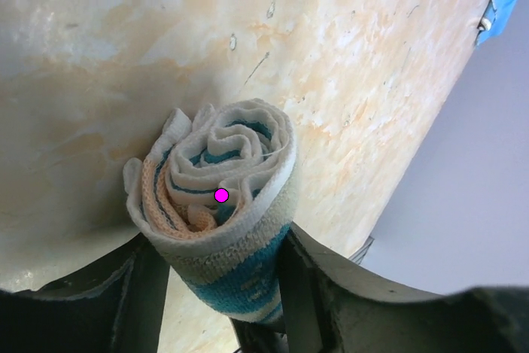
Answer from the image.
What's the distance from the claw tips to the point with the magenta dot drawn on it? I'd put it at 5.0 cm.
